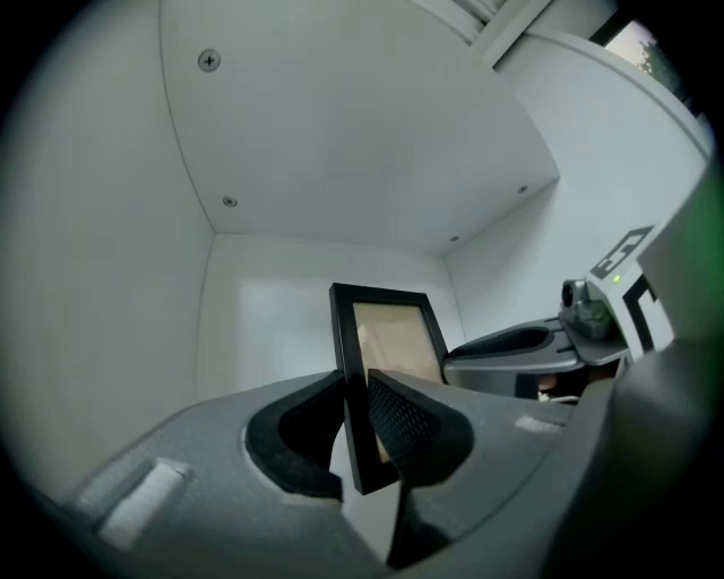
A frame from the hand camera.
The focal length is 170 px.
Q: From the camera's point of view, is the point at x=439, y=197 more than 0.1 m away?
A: Yes.
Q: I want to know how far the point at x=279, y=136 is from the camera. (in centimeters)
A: 9.6 cm.
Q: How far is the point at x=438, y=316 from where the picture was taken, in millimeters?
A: 262 mm.
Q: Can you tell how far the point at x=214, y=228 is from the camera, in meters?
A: 0.169 m.
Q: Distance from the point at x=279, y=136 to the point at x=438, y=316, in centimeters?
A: 29.7 cm.
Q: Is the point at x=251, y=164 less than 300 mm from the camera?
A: Yes.
